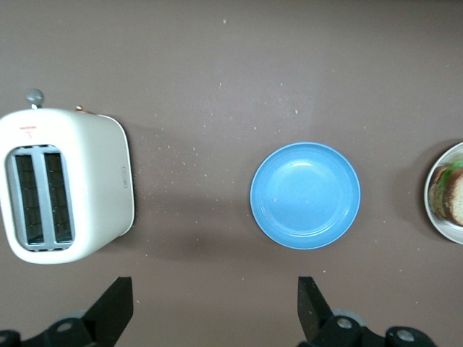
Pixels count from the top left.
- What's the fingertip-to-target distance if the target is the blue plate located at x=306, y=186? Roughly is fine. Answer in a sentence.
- The blue plate located at x=306, y=186 lies roughly 39 centimeters from the fingertips.
